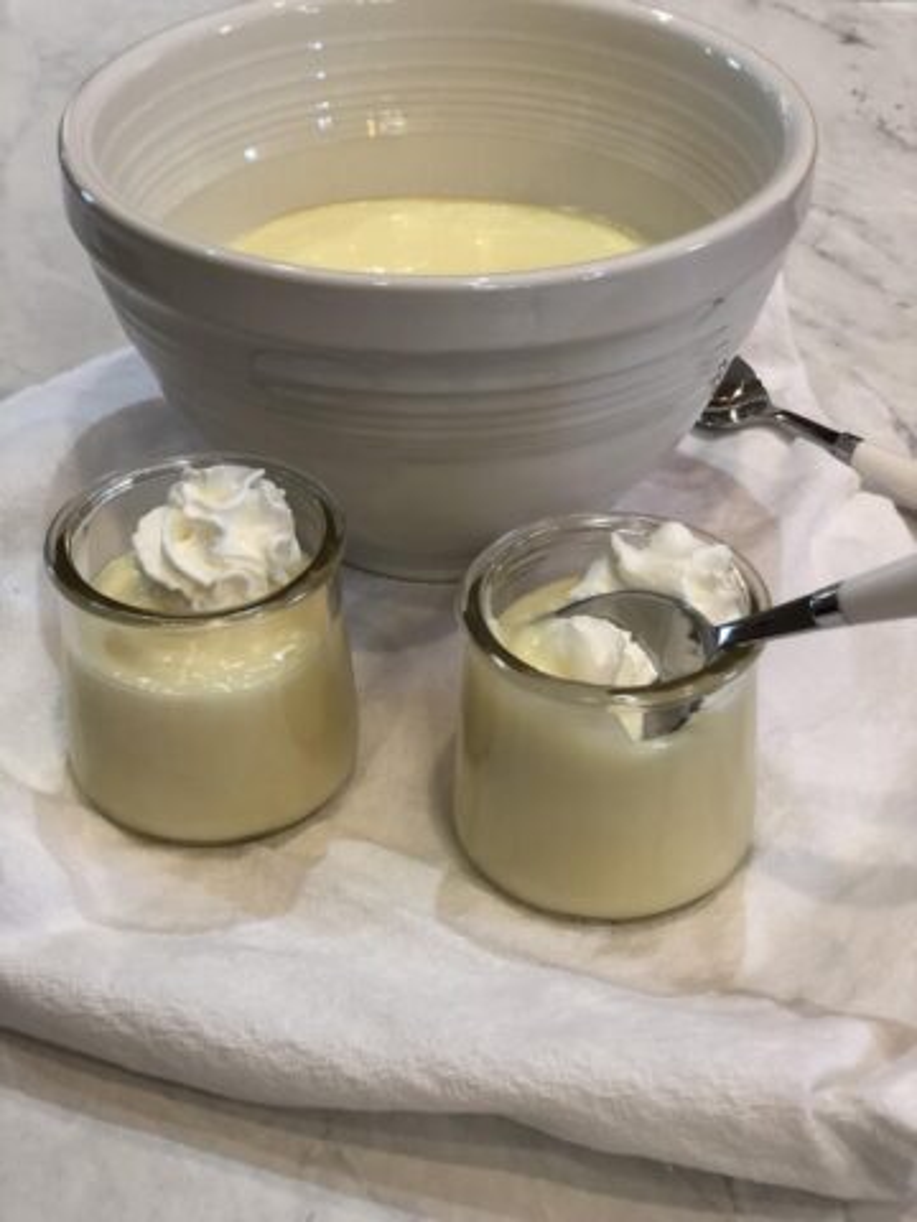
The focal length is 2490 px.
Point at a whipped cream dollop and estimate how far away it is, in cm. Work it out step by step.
Location: (625, 574)
Opposite edges: (520, 658), (729, 553)
Size in pixels = sqrt((729 - 520)^2 + (658 - 553)^2) = 234 px
True size: about 5.5 cm
Distance = focal length * true size / size in pixels = 2490 * 5.5 / 234 = 58.5 cm
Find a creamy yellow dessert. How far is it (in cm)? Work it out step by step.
Location: (436, 235)
Opposite edges: (238, 240), (640, 240)
Size in pixels = 640 - 238 = 402 px
True size: about 11.8 cm
Distance = focal length * true size / size in pixels = 2490 * 11.8 / 402 = 73.1 cm
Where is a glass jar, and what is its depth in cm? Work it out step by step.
Location: (597, 749)
Opposite edges: (515, 530), (653, 912)
Size in pixels = sqrt((653 - 515)^2 + (912 - 530)^2) = 406 px
True size: about 9.4 cm
Distance = focal length * true size / size in pixels = 2490 * 9.4 / 406 = 57.7 cm
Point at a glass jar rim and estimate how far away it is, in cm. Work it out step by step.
Location: (582, 688)
Opposite edges: (462, 586), (760, 653)
Size in pixels = sqrt((760 - 462)^2 + (653 - 586)^2) = 305 px
True size: about 7.1 cm
Distance = focal length * true size / size in pixels = 2490 * 7.1 / 305 = 58.0 cm
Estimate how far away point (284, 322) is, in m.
0.588
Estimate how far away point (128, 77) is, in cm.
67.1
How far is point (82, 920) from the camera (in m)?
0.584
